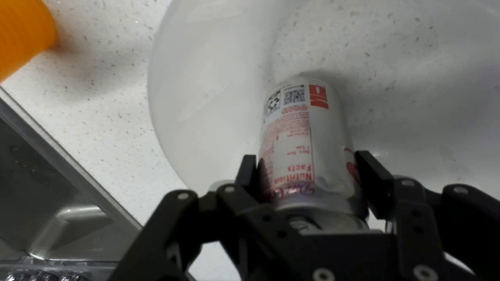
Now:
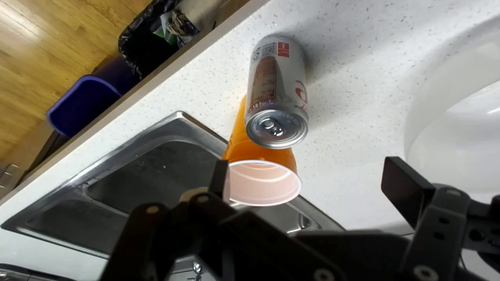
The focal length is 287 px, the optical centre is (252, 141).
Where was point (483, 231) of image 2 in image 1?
on the gripper
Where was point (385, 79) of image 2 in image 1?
out of view
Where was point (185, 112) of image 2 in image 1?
out of view
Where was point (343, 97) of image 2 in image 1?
[160, 16]
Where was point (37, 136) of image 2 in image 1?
out of view
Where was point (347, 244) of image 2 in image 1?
on the gripper
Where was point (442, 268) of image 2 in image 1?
on the gripper
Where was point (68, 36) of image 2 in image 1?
out of view
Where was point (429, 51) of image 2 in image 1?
out of view
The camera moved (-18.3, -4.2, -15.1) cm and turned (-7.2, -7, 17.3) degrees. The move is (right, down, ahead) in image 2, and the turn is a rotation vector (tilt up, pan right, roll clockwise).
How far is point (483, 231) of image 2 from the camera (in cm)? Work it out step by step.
In image 1: it moves with the camera, so can't triangulate
Estimated depth ≈ 11.2 cm
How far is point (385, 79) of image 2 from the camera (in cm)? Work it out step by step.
In image 1: out of view, so can't triangulate
Estimated depth ≈ 32.9 cm
